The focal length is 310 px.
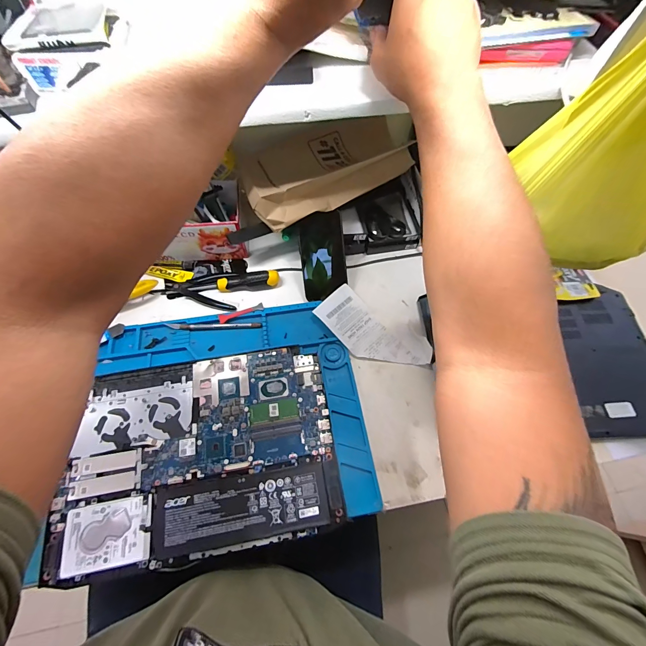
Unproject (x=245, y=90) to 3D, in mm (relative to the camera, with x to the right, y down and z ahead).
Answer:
(-55, -165, 219)

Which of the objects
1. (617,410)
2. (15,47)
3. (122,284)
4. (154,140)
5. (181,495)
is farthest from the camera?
(617,410)

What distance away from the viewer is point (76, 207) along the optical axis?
17.1 centimetres

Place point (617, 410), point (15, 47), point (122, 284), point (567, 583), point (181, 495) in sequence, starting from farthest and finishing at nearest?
1. point (617, 410)
2. point (181, 495)
3. point (15, 47)
4. point (122, 284)
5. point (567, 583)

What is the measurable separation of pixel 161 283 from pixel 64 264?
0.401m

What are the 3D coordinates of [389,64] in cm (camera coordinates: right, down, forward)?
(6.4, -24.8, 29.8)

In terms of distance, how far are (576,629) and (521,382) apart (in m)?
0.116

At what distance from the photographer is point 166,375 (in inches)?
18.22

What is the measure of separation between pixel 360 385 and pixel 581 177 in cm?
34.7

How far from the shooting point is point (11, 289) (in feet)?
0.528

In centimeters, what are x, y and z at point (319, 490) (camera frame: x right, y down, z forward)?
(-0.4, 21.5, 39.7)

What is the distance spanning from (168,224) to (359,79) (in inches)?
11.51

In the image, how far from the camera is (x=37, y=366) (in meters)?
0.170

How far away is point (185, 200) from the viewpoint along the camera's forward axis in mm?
223

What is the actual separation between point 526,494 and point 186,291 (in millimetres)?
531

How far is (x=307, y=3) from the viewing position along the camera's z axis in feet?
0.659

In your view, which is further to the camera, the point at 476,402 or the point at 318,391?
the point at 318,391

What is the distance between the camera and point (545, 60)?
0.364m

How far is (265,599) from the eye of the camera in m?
0.300

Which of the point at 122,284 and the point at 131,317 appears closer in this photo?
the point at 122,284

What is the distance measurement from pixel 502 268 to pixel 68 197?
10.52 inches

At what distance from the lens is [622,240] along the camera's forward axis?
11.78 inches

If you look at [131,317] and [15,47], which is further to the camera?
[131,317]
